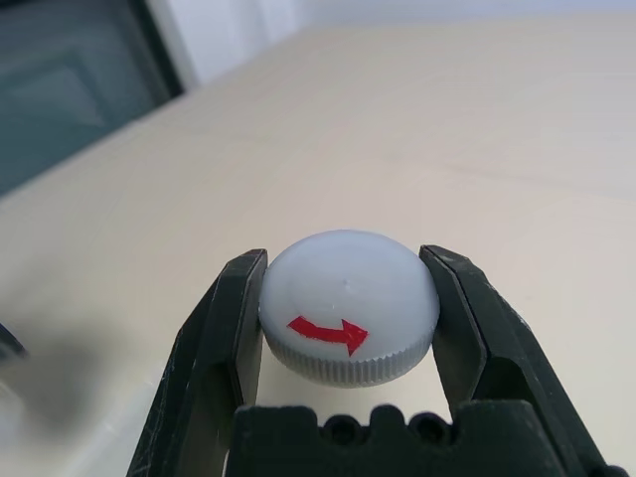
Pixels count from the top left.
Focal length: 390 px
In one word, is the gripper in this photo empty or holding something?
Holding
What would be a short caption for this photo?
Gripper holding a cap with a red arrow
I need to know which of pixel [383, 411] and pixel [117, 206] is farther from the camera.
pixel [117, 206]
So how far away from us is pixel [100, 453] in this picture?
roughly 292 mm
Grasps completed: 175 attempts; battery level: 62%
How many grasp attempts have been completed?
175 attempts
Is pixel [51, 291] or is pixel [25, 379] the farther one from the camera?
pixel [51, 291]
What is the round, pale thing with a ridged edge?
A plastic cap
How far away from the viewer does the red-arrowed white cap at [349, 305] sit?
roughly 97 mm
